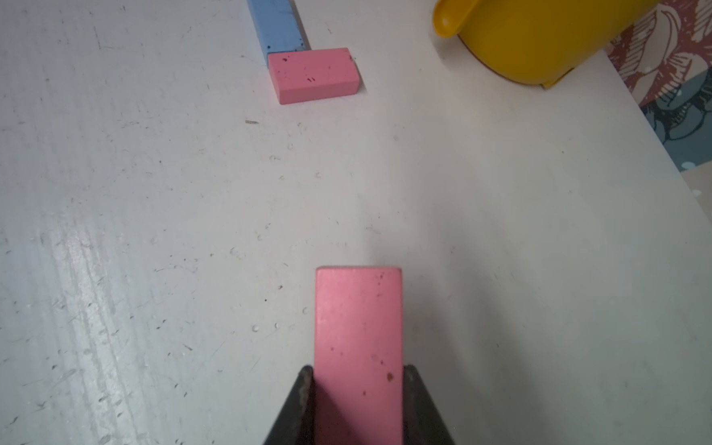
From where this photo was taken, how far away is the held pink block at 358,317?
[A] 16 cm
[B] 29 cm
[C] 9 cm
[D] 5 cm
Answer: C
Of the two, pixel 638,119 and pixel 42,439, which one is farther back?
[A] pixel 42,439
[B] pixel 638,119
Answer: B
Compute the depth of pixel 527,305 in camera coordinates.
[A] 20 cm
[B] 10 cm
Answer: A
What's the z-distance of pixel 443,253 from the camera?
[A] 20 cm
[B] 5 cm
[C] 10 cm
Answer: A
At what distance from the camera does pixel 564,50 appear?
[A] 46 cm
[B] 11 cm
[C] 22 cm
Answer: C
